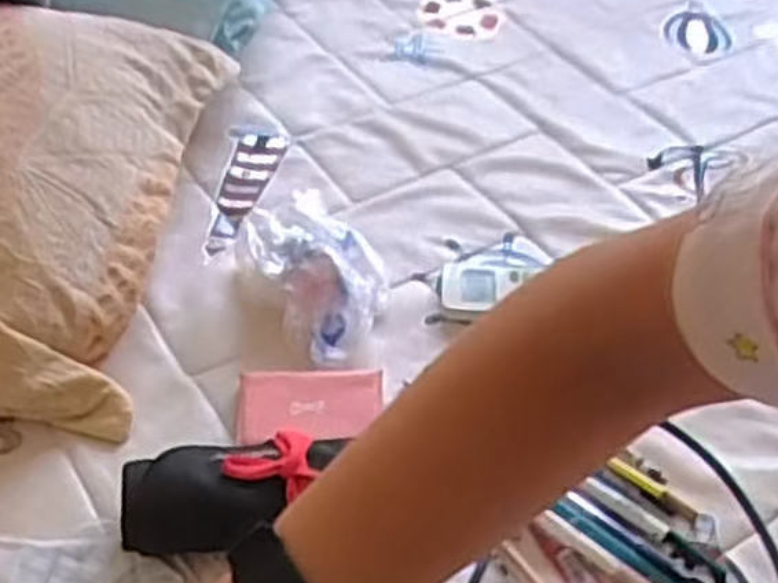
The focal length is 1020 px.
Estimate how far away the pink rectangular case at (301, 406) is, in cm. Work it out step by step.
Endpoints: (235, 408), (384, 403)
Actual span ≈ 10.4 cm
Span in pixels = √((384 - 235)² + (408 - 403)²) = 149 px
Distance = focal length · actual span / span in pixels = 1020 · 10.4 / 149 = 71.2 cm
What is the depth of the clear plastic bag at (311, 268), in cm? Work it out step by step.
Endpoints: (260, 201), (365, 359)
Actual span ≈ 14.5 cm
Span in pixels = √((365 - 260)² + (359 - 201)²) = 190 px
Distance = focal length · actual span / span in pixels = 1020 · 14.5 / 190 = 77.8 cm
